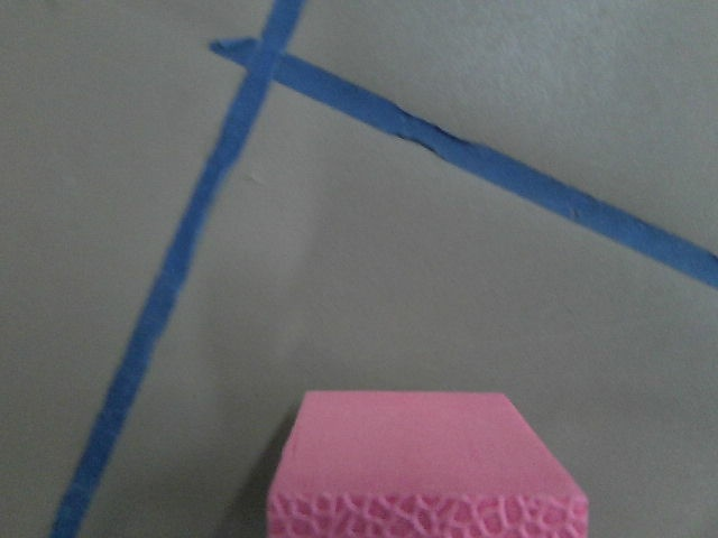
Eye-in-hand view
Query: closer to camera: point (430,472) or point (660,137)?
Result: point (430,472)
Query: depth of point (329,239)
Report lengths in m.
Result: around 0.176 metres
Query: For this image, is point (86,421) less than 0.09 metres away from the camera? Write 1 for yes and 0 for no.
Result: 0
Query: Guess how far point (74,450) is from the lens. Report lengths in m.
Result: around 0.183 metres
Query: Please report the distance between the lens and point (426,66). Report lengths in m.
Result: around 0.172 metres
